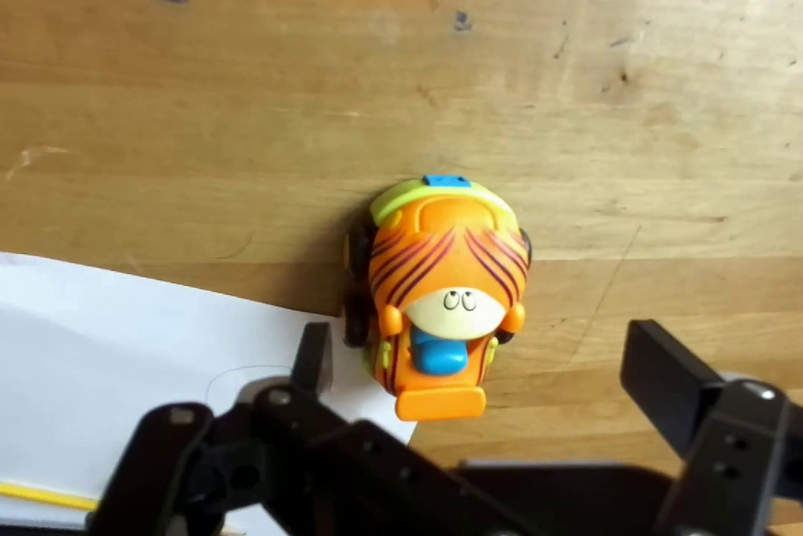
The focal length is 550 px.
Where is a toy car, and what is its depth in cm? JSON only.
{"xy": [436, 248], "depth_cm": 24.3}
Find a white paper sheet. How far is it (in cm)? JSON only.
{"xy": [76, 345], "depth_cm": 30.3}
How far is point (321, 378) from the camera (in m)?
0.13
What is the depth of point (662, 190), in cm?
31.0
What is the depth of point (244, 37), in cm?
24.4
